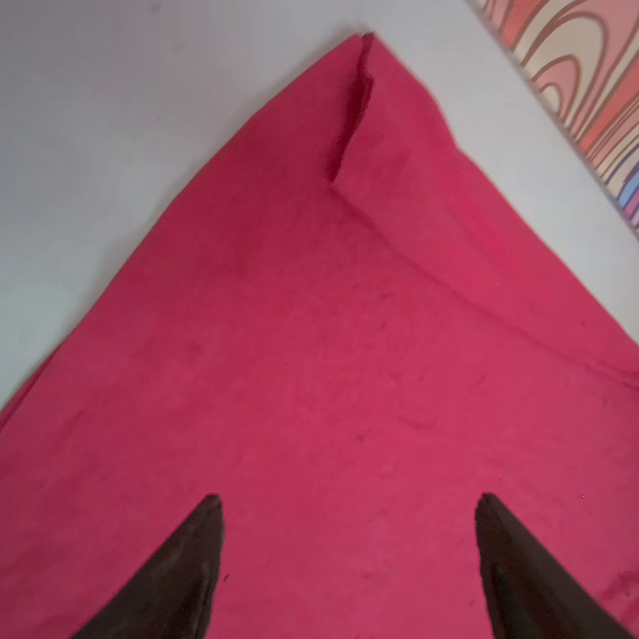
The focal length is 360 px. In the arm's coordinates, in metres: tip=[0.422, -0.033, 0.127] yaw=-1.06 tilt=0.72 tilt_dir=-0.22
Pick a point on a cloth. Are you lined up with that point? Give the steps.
Cloth: at (342, 355)
Going straight down, the gripper lands at: (239, 427)
Error right in the image ≈ 0.061 m
Error up in the image ≈ 0.033 m
Image right, in the arm's axes = (cos(yaw), sin(yaw)) = (cos(-1.06), sin(-1.06)) = (0.489, -0.872)
Image up, in the arm's axes = (-sin(yaw), cos(yaw)) = (0.872, 0.489)
Move = error right × image right + error up × image up = 0.061 × (0.489, -0.872) + 0.033 × (0.872, 0.489) = (0.059, -0.037) m
New position = tip + move = (0.422, -0.033) + (0.059, -0.037) = (0.481, -0.070) m
Distance to move = √(0.059² + (-0.037)²) = 0.070 m
Lined up (within 0.02 m)? 0.070 ≥ 0.02, so no
